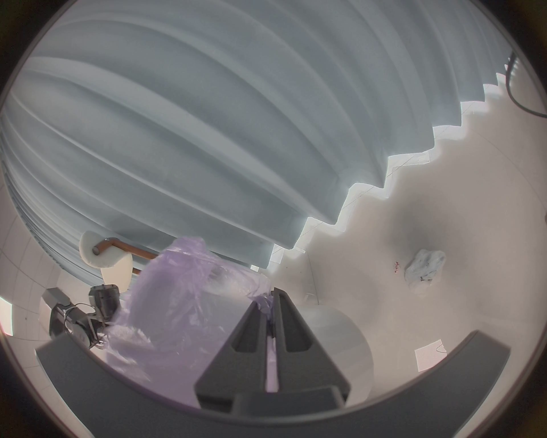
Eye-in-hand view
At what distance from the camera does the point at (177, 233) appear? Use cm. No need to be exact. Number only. 49
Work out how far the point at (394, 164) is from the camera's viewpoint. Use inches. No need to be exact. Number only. 17
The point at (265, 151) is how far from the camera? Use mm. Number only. 339
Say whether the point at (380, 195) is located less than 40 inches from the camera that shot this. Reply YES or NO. YES.
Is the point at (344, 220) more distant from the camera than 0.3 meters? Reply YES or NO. YES.
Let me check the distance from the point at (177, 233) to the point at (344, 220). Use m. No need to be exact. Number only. 0.63
